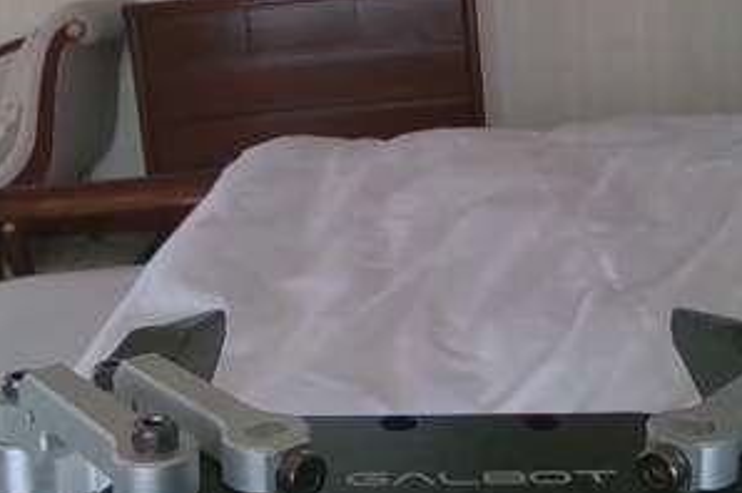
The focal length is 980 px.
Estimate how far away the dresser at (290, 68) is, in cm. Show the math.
Real size: about 114.6 cm
Opposite edges: (135, 86), (476, 48)
Size in pixels = sqrt((476 - 135)^2 + (86 - 48)^2) = 343 px
Depth = focal length * real size / size in pixels = 980 * 114.6 / 343 = 327.4 cm
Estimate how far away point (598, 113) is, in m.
3.803
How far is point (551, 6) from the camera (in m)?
3.745
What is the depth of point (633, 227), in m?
1.081
